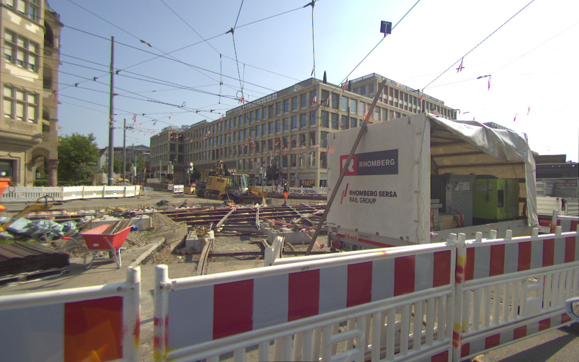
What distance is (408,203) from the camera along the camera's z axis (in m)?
4.06

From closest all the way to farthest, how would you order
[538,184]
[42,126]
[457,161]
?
1. [457,161]
2. [538,184]
3. [42,126]

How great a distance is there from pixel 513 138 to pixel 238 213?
12430 millimetres

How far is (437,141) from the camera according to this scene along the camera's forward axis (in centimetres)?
692

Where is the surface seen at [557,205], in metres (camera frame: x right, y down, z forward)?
(6.11, 0.48, 6.82)

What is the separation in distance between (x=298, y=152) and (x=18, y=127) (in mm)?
43240

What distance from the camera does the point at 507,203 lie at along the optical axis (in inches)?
224

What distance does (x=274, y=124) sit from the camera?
65354 millimetres

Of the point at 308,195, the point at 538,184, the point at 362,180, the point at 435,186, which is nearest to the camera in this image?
the point at 362,180

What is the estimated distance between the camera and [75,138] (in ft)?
163

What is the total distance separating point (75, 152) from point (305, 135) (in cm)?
3996

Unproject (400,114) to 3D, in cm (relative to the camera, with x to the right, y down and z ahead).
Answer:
(155, -94, 424)

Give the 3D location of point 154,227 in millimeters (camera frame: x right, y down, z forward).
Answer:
(-3939, 1219, 8508)

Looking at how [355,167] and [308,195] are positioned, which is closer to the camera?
[355,167]

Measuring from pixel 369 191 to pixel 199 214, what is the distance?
12.2m

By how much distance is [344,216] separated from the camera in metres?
5.16

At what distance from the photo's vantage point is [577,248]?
308cm

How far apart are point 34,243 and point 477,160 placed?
32.4 feet

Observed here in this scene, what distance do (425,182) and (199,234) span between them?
21.0ft

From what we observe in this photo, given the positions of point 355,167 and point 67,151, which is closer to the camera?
point 355,167

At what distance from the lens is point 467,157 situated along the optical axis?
22.2 ft

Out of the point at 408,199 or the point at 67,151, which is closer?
the point at 408,199

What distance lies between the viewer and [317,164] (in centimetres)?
5469
